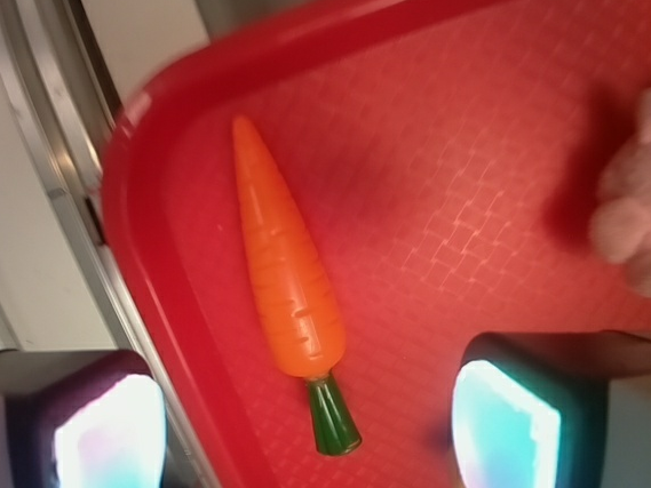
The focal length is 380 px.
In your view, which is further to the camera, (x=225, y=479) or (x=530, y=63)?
(x=225, y=479)

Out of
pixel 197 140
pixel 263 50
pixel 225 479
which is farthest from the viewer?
pixel 225 479

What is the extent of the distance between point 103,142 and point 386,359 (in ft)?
0.48

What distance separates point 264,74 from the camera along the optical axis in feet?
0.42

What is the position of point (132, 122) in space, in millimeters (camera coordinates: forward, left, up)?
(120, 65, 41)

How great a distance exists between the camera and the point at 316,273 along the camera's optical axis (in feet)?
0.43

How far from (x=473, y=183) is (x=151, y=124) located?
11.8 cm

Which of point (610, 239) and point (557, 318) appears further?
point (557, 318)

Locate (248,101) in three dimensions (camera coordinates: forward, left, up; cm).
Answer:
(13.7, 2.8, 5.3)

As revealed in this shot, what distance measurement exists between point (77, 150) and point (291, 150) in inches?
3.31

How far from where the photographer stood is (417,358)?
0.16 metres

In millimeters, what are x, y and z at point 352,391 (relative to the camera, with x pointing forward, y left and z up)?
(168, -12, -65)

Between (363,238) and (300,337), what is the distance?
46mm

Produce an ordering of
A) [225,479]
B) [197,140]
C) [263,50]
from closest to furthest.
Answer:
[263,50], [197,140], [225,479]

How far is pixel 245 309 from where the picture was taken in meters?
0.16

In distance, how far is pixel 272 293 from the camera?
0.13 m

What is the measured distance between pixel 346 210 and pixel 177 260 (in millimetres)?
72

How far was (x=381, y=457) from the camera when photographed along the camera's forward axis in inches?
6.99

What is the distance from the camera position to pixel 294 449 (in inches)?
7.01

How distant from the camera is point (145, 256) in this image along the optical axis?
0.14 meters

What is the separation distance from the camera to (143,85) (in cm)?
11.8

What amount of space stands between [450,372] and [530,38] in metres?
0.13
